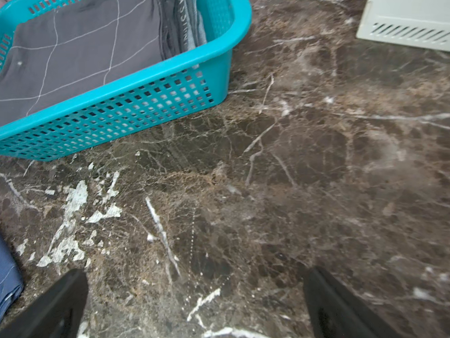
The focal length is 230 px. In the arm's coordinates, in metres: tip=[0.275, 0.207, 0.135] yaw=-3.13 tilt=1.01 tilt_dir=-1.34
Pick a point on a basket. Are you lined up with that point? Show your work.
Basket: pixel (180, 86)
Going straight down, the gripper lands at: (240, 286)
Error right in the picture ≈ -0.031 m
Error up in the picture ≈ 0.158 m
Picture right, in the arm's axes = (cos(yaw), sin(yaw)) = (cos(-3.13), sin(-3.13)) = (-1.000, -0.012)
Picture up, in the arm's axes = (-sin(yaw), cos(yaw)) = (0.012, -1.000)
Move = error right × picture right + error up × picture up = -0.031 × (-1.000, -0.012) + 0.158 × (0.012, -1.000) = (0.033, -0.158) m
New position = tip + move = (0.275, 0.207) + (0.033, -0.158) = (0.308, 0.049) m
Distance to move = √(0.033² + (-0.158)²) = 0.161 m
Lined up (within 0.02 m)? 0.161 ≥ 0.02, so no
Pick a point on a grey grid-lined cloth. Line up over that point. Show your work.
Grey grid-lined cloth: pixel (94, 40)
Going straight down, the gripper lands at: (240, 286)
Error right in the picture ≈ -0.145 m
Error up in the picture ≈ 0.253 m
Picture right, in the arm's axes = (cos(yaw), sin(yaw)) = (cos(-3.13), sin(-3.13)) = (-1.000, -0.012)
Picture up, in the arm's axes = (-sin(yaw), cos(yaw)) = (0.012, -1.000)
Move = error right × picture right + error up × picture up = -0.145 × (-1.000, -0.012) + 0.253 × (0.012, -1.000) = (0.148, -0.251) m
New position = tip + move = (0.275, 0.207) + (0.148, -0.251) = (0.423, -0.044) m
Distance to move = √(0.148² + (-0.251)²) = 0.291 m
Lined up before the move (within 0.02 m)? 0.291 ≥ 0.02, so no
